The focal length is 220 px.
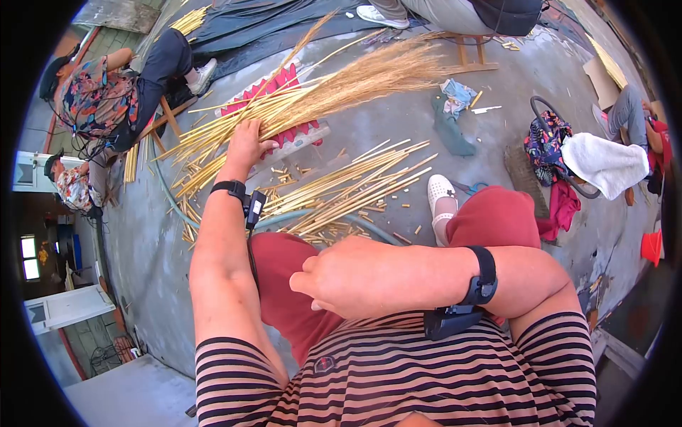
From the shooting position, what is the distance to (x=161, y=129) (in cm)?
91.6

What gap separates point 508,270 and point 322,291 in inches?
7.17

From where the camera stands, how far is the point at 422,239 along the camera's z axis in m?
0.700

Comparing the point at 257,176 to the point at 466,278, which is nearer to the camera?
the point at 466,278

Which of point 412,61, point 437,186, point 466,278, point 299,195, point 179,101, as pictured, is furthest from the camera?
point 179,101

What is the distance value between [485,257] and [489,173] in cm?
64.0

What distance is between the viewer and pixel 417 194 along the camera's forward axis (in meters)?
0.693

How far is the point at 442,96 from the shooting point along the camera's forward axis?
65.3 centimetres

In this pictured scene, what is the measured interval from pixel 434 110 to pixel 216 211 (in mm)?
733

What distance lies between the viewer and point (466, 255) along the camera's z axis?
0.586 feet

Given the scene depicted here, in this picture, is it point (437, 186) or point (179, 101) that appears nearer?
point (437, 186)

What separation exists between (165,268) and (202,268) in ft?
3.626

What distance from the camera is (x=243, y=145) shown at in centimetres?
38.4

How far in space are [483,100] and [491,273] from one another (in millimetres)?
795

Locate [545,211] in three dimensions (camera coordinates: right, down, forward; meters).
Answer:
(0.621, -0.005, 0.470)

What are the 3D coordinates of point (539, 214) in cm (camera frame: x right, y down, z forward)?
(62.5, 0.4, 50.1)

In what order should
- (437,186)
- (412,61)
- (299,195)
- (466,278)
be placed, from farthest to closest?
(299,195)
(437,186)
(412,61)
(466,278)

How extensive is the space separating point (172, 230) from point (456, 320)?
1.251 meters

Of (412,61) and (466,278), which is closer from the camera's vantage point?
(466,278)

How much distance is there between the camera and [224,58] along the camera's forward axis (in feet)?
2.831

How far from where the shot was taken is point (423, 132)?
692 millimetres

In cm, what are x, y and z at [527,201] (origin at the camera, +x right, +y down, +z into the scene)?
(25.9, -1.7, 23.3)

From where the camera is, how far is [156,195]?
916 mm
